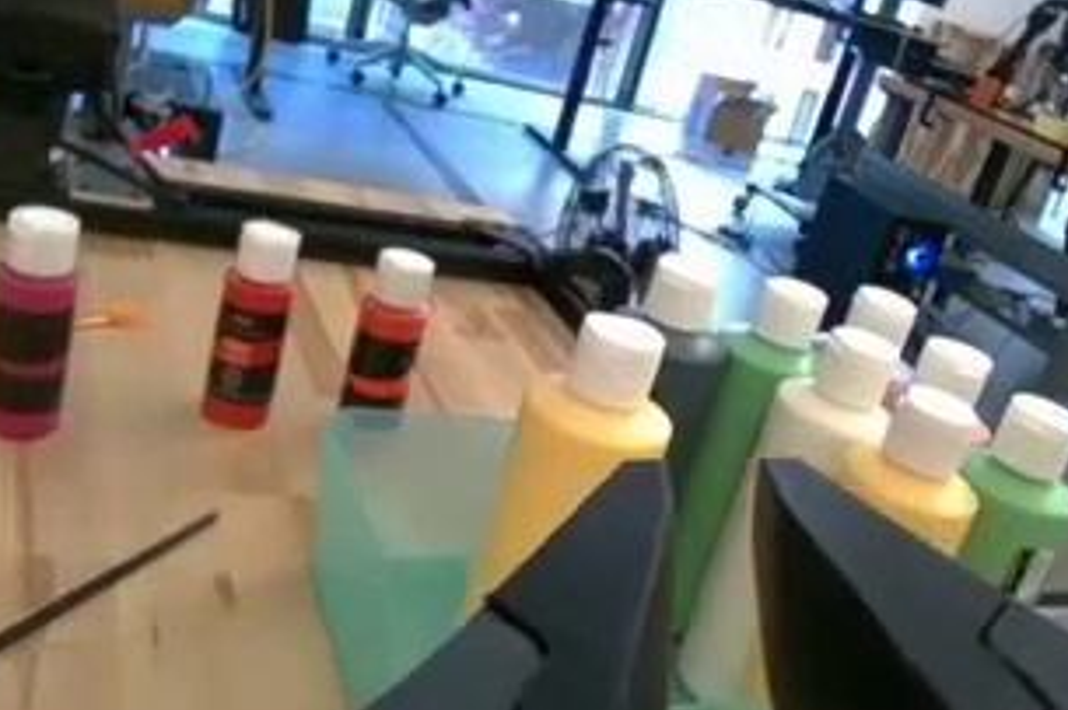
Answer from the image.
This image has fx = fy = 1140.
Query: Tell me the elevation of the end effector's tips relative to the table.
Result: 9.7 inches
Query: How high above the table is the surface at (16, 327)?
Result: 2.1 inches
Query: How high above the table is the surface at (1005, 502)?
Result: 5.4 inches
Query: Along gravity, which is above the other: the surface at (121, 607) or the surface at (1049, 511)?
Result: The surface at (1049, 511)
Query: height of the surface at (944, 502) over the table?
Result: 5.6 inches
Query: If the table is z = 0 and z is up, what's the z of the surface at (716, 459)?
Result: 3.7 inches
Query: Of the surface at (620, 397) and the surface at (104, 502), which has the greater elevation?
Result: The surface at (620, 397)
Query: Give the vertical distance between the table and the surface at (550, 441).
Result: 5.2 inches
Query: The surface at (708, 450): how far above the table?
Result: 3.8 inches
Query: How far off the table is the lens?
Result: 11.7 inches
